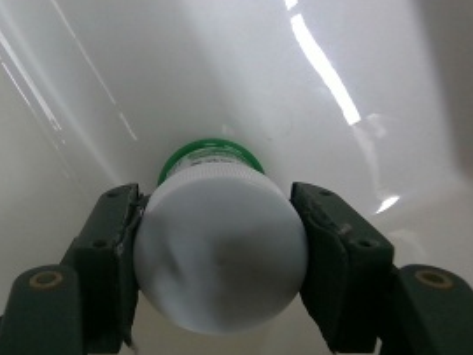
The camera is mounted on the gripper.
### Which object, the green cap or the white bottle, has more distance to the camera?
The green cap

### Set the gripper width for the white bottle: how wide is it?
4.0 centimeters

